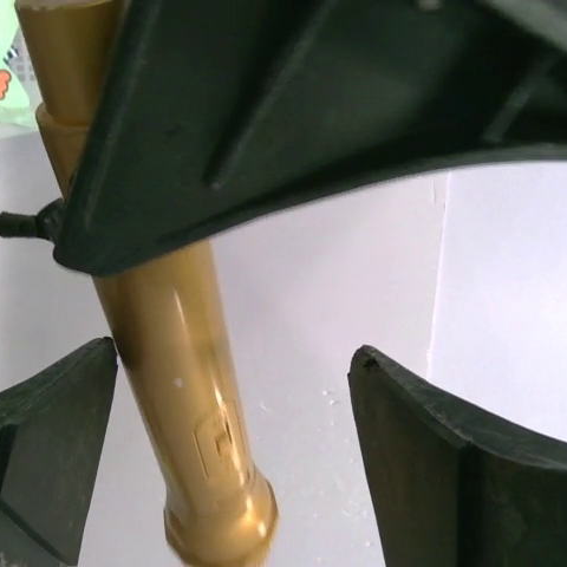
Operator: Estimate the distance from the camera to the gold handle at (182, 390). Measure in centimetres. No need to be exact.
Robot: 14
